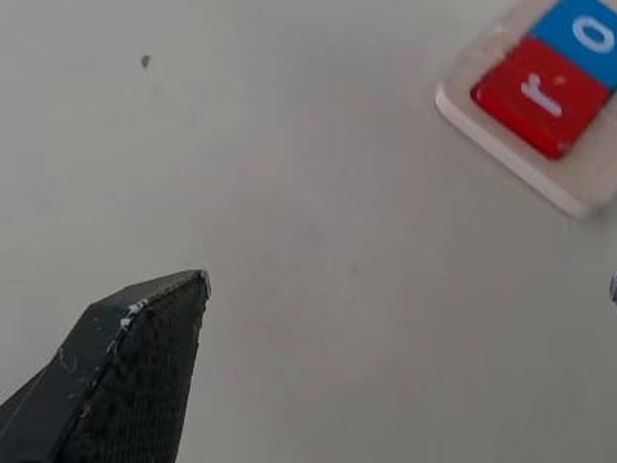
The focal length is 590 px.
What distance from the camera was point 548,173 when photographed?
0.17 meters

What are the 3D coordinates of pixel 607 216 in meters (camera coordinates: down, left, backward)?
(-0.004, -0.084, -0.160)

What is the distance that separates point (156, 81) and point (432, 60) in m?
0.08

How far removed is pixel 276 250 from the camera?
14.2 centimetres

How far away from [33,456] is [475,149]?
138 mm

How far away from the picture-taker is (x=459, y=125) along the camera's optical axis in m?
0.17

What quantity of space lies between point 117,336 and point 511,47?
6.26 inches

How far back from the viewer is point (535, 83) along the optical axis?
178 mm

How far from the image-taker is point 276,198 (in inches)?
5.88

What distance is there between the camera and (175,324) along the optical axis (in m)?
0.09

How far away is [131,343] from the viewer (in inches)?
2.83

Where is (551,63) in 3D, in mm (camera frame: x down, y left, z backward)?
(-53, -77, -182)

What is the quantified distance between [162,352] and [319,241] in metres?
0.07

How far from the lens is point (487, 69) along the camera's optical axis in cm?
17.8

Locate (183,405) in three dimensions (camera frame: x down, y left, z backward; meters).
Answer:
(0.026, 0.019, -0.090)

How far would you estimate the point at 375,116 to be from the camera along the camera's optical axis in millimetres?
165
